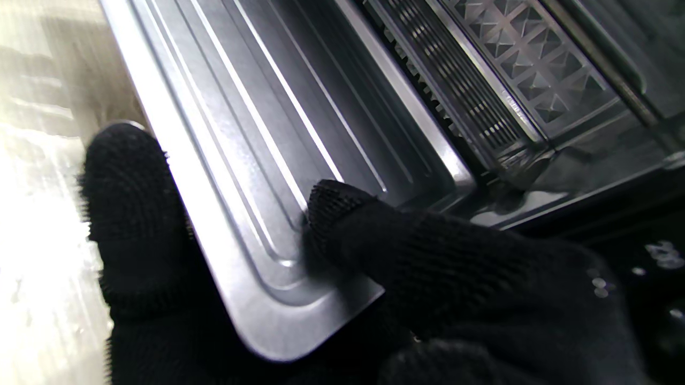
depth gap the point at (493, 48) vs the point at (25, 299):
12.1cm
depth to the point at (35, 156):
11.9cm
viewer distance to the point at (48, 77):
13.7cm
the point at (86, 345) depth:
10.2cm
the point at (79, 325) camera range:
10.3cm
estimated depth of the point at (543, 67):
20.1cm
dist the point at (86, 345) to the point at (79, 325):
0.8cm
